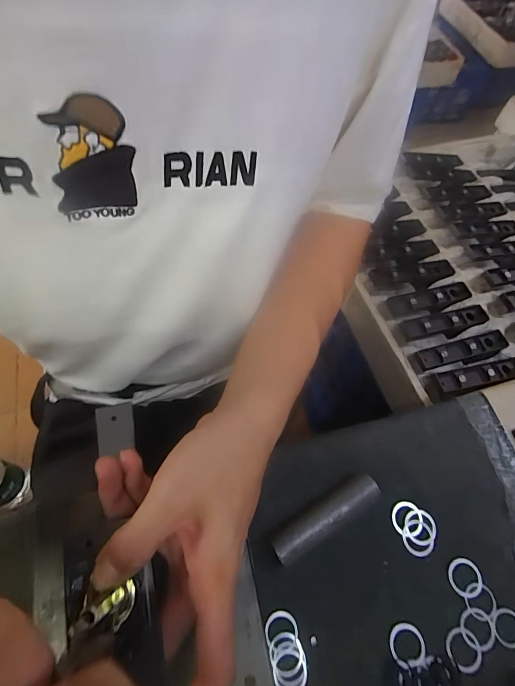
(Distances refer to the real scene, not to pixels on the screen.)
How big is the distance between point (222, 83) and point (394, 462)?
0.996 feet

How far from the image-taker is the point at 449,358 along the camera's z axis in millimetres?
520

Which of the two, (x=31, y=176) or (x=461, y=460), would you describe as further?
(x=461, y=460)

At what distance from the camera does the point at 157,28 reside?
0.505 ft

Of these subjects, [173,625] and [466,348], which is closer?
[173,625]

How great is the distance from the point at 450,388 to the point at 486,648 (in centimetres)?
29.0

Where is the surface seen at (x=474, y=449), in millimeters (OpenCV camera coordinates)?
(196, 96, 331)

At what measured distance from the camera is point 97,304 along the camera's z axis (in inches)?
10.23

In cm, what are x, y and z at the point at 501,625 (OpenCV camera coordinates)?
(18.2, 21.1, 27.4)

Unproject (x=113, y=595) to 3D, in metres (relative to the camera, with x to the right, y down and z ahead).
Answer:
(-0.081, 0.142, 0.206)

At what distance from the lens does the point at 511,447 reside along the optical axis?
0.33 metres

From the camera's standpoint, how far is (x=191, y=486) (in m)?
0.20

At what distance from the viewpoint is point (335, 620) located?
26.9cm

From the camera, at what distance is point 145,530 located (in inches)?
7.66

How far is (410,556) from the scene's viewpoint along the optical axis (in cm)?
29.0

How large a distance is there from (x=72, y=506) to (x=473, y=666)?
31.6 cm

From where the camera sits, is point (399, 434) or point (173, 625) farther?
point (399, 434)

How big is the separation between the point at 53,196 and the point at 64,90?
0.158ft

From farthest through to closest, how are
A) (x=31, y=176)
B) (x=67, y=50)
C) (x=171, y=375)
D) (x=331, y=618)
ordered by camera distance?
(x=171, y=375) > (x=331, y=618) > (x=31, y=176) > (x=67, y=50)

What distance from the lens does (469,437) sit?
335 millimetres

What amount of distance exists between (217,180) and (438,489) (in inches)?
11.74

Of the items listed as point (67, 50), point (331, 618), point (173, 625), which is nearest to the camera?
point (67, 50)

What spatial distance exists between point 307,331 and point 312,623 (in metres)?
0.21
